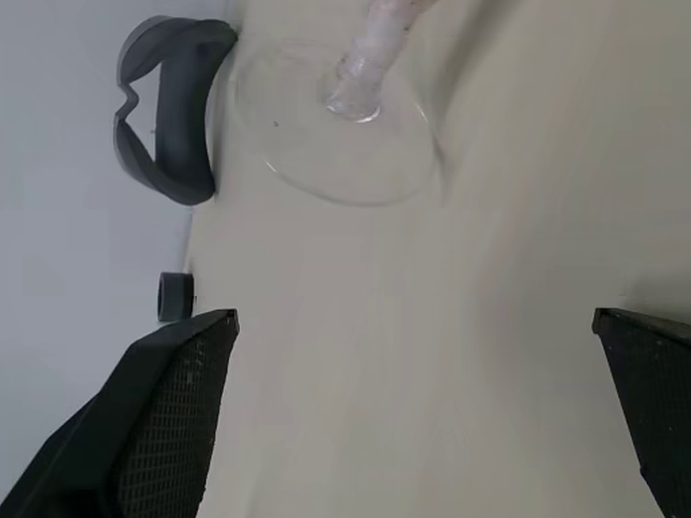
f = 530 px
- Range to the spot at (128, 361)?
- 2.8 inches.
- Range to the spot at (177, 194)?
- 19.2 inches.
- Range to the spot at (496, 15)?
- 5.5 inches.
- Range to the spot at (193, 43)?
- 17.5 inches.
